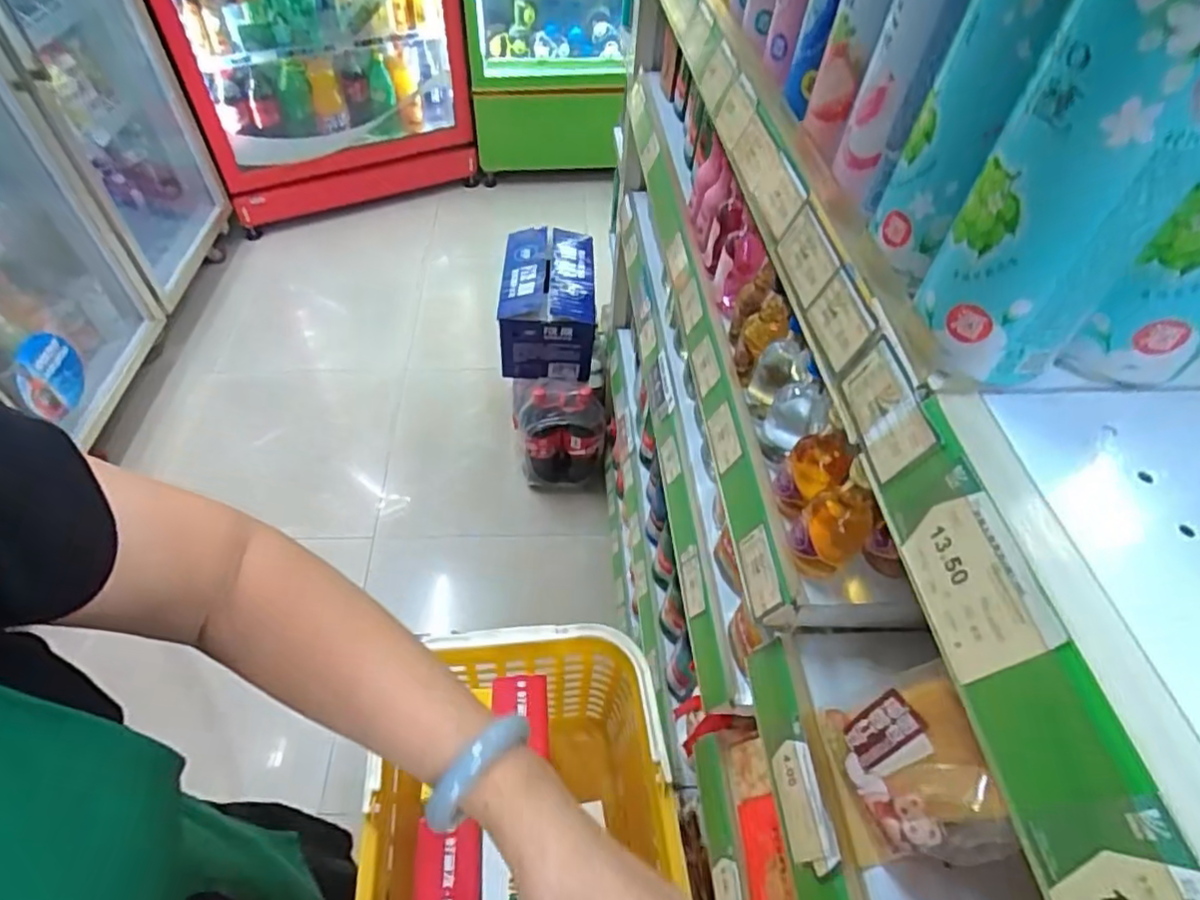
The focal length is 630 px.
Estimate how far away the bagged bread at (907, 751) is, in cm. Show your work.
Edges: (900, 676), (980, 864)
True size ~ 11.1 cm
Size in pixels = sqrt((980 - 900)**2 + (864 - 676)**2) = 204 px
Depth = focal length * true size / size in pixels = 630 * 11.1 / 204 = 34.3 cm
